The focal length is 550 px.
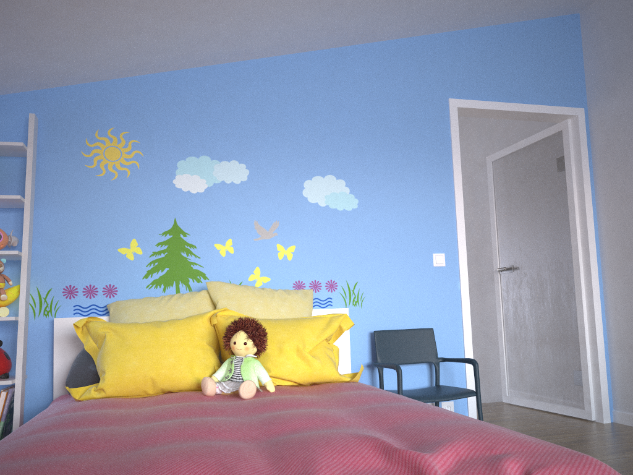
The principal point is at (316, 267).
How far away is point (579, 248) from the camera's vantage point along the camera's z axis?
3744 mm

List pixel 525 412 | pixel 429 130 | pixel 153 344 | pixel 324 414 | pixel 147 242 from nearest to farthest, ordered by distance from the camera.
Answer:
pixel 324 414 < pixel 153 344 < pixel 147 242 < pixel 429 130 < pixel 525 412

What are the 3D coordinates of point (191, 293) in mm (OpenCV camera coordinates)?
(-637, 131, 2786)

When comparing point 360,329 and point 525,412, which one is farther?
point 525,412

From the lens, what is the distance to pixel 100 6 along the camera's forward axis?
2315mm

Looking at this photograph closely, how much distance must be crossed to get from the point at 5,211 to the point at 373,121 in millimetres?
2114

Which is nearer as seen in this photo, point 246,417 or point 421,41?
point 246,417

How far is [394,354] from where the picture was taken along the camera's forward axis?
3.17 m

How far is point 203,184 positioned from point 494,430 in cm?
218

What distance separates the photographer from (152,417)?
175 cm

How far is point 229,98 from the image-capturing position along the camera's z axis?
10.3 ft

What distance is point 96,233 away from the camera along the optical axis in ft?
9.50

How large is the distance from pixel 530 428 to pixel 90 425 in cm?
281

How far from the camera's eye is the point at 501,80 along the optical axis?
3640mm

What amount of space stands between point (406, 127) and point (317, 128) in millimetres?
579

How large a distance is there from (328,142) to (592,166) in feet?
6.19

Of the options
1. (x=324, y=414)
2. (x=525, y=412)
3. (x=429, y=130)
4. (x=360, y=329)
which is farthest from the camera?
(x=525, y=412)

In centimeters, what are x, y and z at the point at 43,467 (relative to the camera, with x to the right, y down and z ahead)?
(-58, 43, 117)

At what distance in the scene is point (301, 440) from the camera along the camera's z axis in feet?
4.29

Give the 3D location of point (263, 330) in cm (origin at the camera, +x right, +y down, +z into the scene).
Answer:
(-22, 26, 226)

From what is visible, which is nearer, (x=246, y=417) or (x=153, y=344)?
(x=246, y=417)

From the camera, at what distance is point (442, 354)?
131 inches

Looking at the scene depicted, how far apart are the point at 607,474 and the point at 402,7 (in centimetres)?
268
